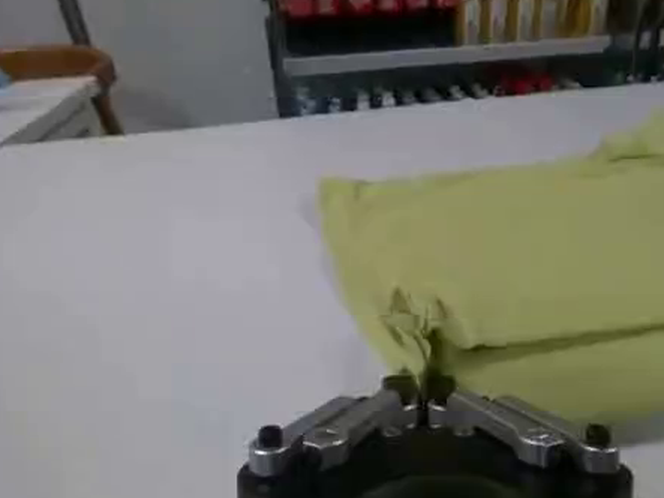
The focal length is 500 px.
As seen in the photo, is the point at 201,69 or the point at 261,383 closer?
the point at 261,383

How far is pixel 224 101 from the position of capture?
1859 millimetres

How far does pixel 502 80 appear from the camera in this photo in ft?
4.673

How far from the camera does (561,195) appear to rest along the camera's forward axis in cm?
37.8

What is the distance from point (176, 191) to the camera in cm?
46.0

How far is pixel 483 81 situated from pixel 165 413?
149.7 cm

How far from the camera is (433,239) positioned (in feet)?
1.121

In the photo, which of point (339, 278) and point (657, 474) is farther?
point (339, 278)

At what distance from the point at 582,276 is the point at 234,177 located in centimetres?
31.8

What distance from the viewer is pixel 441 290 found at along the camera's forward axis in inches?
11.50

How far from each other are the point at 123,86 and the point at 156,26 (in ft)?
0.796

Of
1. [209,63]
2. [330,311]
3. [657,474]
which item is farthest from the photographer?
[209,63]

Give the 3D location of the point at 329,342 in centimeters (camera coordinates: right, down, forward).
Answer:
(-0.1, 5.1, 26.7)

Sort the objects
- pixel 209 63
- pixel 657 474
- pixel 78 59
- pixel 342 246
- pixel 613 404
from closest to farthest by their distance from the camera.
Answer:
1. pixel 657 474
2. pixel 613 404
3. pixel 342 246
4. pixel 78 59
5. pixel 209 63

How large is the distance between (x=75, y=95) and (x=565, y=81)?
1.310 m

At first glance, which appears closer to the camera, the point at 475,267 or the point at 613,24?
the point at 475,267

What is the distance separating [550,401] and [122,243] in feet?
1.038

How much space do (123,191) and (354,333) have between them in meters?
0.298

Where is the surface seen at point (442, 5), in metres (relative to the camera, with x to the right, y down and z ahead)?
(0.282, -0.615, 1.236)

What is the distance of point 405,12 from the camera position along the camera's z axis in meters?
1.269

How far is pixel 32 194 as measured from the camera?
1.594 ft

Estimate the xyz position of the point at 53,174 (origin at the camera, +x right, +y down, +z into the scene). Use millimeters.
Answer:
(-274, -73, 523)

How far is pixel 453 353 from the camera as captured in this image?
0.244m
